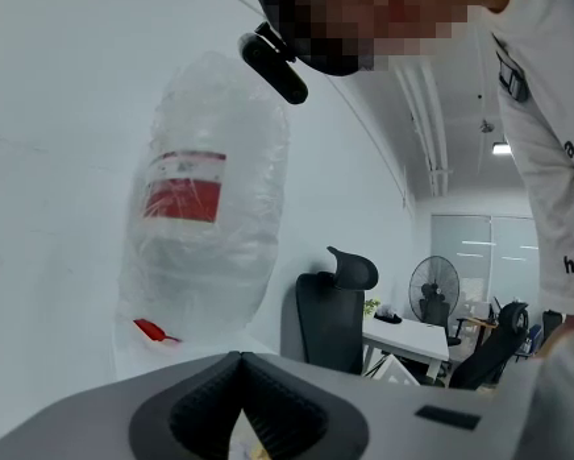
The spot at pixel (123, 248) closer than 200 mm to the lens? no
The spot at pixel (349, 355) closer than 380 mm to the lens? no
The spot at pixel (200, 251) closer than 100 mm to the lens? no
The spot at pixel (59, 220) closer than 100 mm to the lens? no
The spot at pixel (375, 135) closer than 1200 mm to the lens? no
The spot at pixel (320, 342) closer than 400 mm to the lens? no
